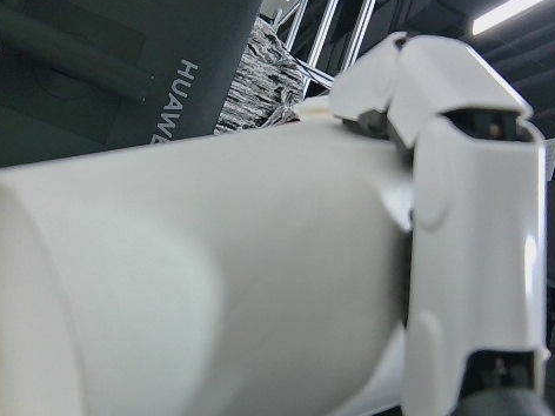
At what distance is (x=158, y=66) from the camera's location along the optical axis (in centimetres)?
57.1

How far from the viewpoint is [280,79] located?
1.359 m

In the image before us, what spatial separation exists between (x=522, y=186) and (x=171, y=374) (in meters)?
0.079

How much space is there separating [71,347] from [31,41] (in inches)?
18.06

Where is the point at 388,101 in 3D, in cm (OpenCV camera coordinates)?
(2.4, -2.3, 12.0)

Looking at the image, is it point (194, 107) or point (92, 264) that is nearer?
point (92, 264)

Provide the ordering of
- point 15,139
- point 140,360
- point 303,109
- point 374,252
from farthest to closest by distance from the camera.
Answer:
point 15,139 > point 303,109 > point 374,252 > point 140,360

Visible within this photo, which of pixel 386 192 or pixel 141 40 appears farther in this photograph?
pixel 141 40

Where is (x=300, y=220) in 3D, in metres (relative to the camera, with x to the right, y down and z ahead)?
(0.005, 0.003, 0.111)

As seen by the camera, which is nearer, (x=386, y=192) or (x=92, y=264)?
(x=92, y=264)

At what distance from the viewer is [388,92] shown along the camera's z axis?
0.121m

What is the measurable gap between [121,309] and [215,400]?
58 millimetres

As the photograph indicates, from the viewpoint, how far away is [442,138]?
0.106 meters

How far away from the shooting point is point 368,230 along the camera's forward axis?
0.116m

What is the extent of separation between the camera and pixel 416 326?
0.106 meters

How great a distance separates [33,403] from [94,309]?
3.0cm

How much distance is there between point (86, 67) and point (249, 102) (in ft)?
2.726

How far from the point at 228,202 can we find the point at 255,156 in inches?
0.61

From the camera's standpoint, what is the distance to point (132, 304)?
9.5 centimetres

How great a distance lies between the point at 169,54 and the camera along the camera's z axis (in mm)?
574

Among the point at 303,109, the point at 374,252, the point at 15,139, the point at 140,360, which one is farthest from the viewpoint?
the point at 15,139

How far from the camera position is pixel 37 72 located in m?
0.545

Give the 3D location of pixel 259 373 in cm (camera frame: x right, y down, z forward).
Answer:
(-0.5, 4.1, 13.5)
